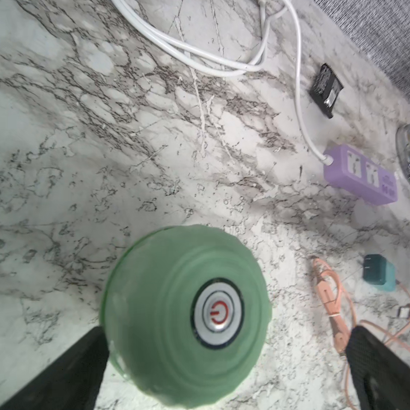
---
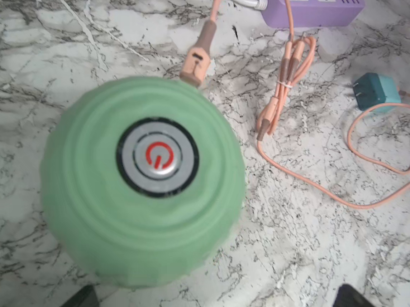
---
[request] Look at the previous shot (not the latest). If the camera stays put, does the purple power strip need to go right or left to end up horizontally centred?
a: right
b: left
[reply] b
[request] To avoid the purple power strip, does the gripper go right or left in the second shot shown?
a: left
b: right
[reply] a
